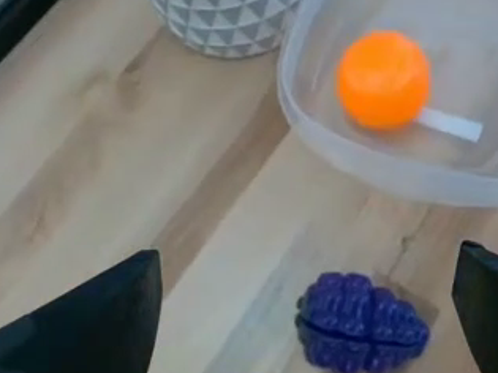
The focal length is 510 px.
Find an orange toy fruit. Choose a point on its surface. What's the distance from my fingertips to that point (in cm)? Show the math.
Where the fingertips would meet: pixel (303, 270), depth ≈ 11.0 cm
Orange toy fruit: pixel (383, 82), depth ≈ 27.6 cm
Ahead = object depth - fingertip depth = 27.6 - 11.0 = 16.6 cm
Right of the fingertips ≈ 5.9 cm
Down from the fingertips ≈ -7.2 cm
Distance = √(ahead² + right² + down²) = √(16.6² + 5.9² + (-7.2)²) = 19.0 cm
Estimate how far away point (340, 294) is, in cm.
24.6
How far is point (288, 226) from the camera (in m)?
0.305
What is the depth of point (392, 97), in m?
0.277
